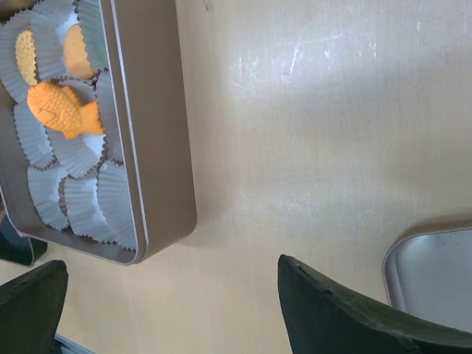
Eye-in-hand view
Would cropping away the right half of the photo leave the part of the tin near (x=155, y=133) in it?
Yes.
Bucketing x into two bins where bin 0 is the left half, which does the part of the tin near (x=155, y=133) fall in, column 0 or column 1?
Column 0.
